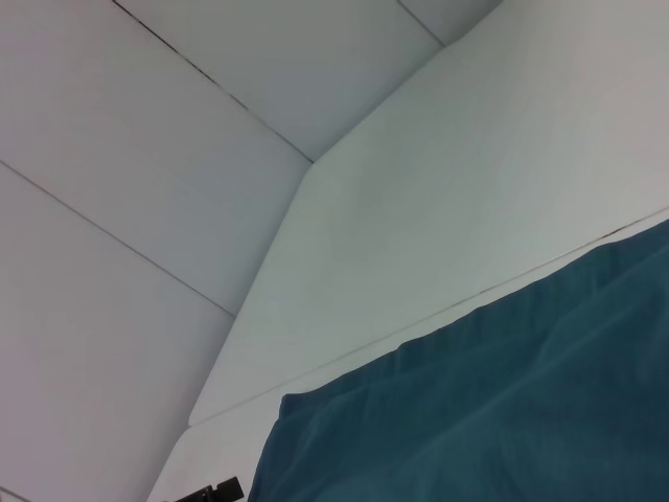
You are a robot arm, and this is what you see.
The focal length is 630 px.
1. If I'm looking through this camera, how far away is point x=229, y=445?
approximately 752 millimetres
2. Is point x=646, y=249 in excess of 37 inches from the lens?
no
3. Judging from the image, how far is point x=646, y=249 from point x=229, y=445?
approximately 535 millimetres
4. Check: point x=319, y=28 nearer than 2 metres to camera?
yes
